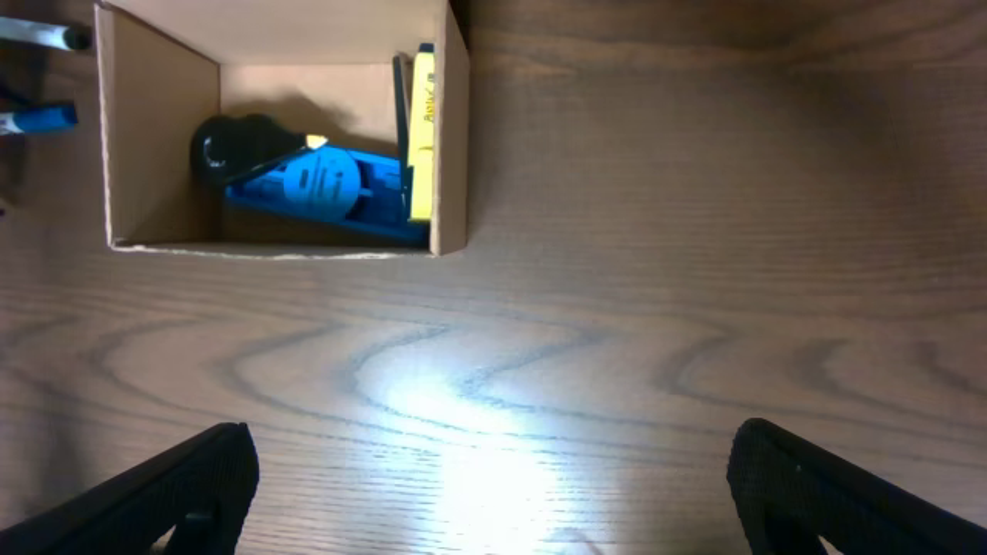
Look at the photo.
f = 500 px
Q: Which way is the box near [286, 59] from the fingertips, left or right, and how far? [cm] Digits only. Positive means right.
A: -14.5
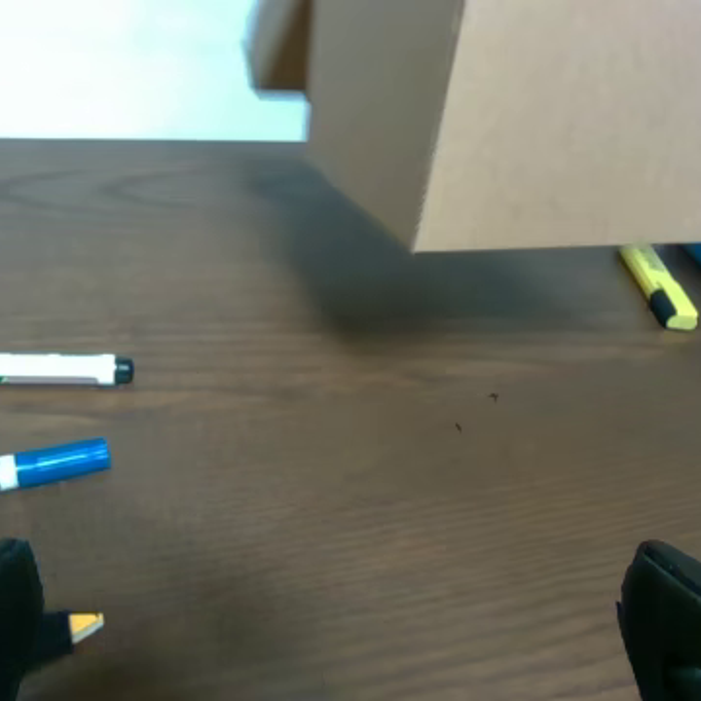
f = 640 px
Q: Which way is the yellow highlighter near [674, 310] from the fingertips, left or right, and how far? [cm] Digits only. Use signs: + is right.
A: 24.9
